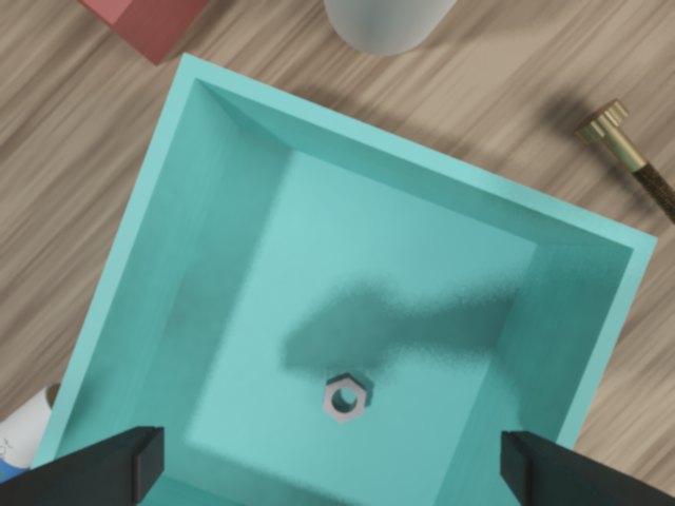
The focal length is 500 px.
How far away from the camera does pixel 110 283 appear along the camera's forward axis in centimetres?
13.9

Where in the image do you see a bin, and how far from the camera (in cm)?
[325, 286], 20.6 cm

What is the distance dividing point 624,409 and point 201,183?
19.5 centimetres

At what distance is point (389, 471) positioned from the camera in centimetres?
20.9

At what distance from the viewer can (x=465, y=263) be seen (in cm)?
20.6

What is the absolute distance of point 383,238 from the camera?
0.206 m

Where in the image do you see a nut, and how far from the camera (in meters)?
(344,410), 0.203 meters

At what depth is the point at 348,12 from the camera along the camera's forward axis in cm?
16.7

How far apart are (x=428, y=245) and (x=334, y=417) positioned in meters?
0.079

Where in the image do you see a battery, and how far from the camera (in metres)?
[25,432], 0.189 metres

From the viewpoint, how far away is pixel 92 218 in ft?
0.678

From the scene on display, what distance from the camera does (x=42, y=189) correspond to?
206mm

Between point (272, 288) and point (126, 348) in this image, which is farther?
point (272, 288)

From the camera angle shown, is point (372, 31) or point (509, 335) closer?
point (372, 31)

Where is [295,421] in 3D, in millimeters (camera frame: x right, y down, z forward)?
(-17, 69, 208)

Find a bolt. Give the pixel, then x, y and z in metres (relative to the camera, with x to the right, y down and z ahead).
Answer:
[627, 152], at (0.112, -0.039, 0.196)

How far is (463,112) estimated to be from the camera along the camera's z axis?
207mm

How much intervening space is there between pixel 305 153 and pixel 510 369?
114 millimetres

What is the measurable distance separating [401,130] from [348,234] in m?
0.048

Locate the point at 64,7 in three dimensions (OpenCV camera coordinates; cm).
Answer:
(-11.0, -9.9, 20.3)

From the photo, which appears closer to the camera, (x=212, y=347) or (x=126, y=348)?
(x=126, y=348)
